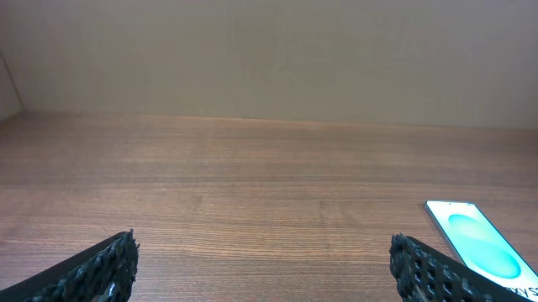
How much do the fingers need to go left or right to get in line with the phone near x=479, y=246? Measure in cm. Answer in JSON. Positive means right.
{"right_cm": 24.5}
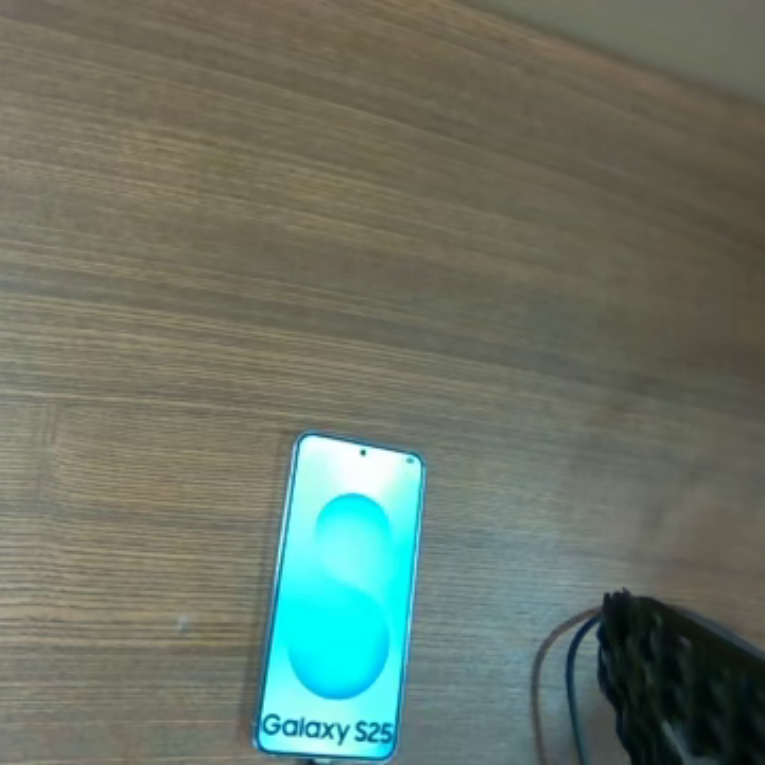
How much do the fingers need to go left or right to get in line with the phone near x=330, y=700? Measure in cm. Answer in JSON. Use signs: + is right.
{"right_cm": 1.8}
